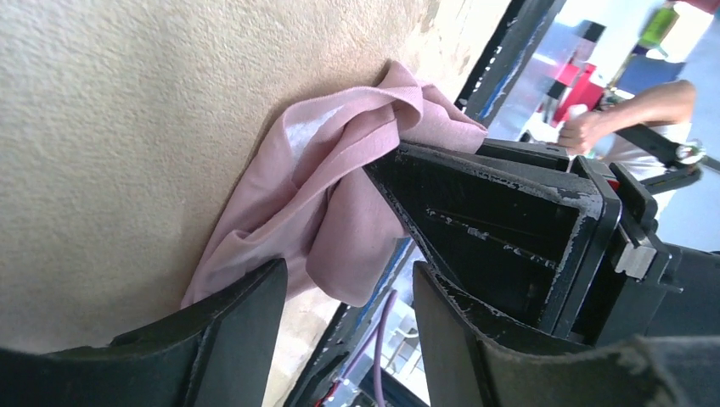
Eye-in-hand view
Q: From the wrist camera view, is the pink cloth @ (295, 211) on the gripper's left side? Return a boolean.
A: True
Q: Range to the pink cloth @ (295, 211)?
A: 0.115m
